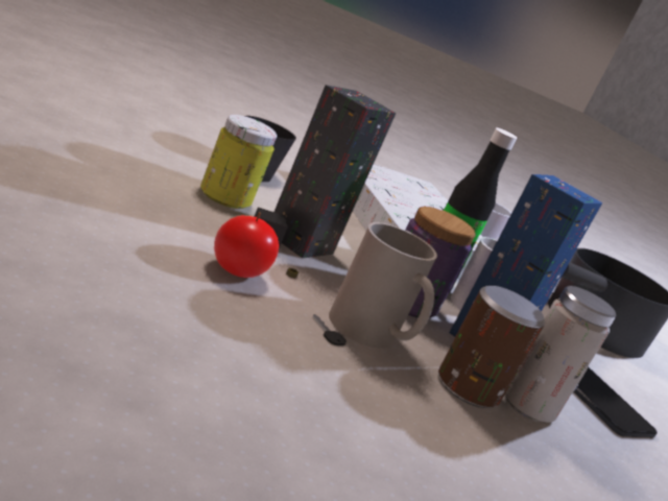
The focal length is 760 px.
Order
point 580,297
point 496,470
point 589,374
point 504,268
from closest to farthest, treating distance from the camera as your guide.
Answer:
point 496,470, point 580,297, point 504,268, point 589,374

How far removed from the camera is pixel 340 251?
40.44 inches

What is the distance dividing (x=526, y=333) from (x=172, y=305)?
34.5 centimetres

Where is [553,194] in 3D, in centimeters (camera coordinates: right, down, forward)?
(24.5, -6.2, 83.2)

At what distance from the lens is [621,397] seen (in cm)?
93.4

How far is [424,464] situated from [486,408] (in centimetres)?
16.1

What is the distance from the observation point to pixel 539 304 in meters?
0.892

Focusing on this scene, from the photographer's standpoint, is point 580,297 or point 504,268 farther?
point 504,268

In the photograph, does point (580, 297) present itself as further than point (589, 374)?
No

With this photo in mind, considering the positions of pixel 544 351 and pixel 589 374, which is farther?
pixel 589 374

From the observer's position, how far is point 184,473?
1.720 feet

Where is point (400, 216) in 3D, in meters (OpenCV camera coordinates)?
(0.097, -0.050, 1.101)

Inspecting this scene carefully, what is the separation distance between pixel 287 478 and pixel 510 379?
30.4 centimetres

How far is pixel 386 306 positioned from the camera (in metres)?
0.788

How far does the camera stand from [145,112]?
1.241 metres

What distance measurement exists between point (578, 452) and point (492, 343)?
15.4cm

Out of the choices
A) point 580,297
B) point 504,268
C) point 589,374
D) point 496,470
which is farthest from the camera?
point 589,374

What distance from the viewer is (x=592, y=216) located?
86.2 centimetres

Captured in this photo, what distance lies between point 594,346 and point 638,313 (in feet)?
1.154

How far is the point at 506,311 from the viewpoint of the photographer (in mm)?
740

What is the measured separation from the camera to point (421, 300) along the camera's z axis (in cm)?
90.8

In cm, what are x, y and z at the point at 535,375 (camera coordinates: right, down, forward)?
(21.2, 13.1, 78.3)

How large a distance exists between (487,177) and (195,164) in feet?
1.387
